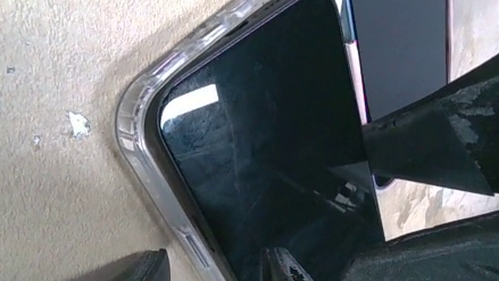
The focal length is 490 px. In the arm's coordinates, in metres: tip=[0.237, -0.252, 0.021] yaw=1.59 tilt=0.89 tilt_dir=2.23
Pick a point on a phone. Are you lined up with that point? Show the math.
Phone: at (249, 151)
Where the gripper would land if it went straight down: (211, 256)
Gap right in the picture ≈ 0.013 m
Gap up in the picture ≈ 0.031 m
Picture right, in the arm's axes = (cos(yaw), sin(yaw)) = (cos(1.59), sin(1.59)) = (-0.019, 1.000)
Picture up, in the arm's axes = (-sin(yaw), cos(yaw)) = (-1.000, -0.019)
Move = gap right × picture right + gap up × picture up = 0.013 × (-0.019, 1.000) + 0.031 × (-1.000, -0.019) = (-0.031, 0.012) m
Goal = tip + move = (0.237, -0.252) + (-0.031, 0.012) = (0.206, -0.240) m
Distance to move = √((-0.031)² + 0.012²) = 0.033 m
Lined up (within 0.02 m)? 0.033 ≥ 0.02, so no
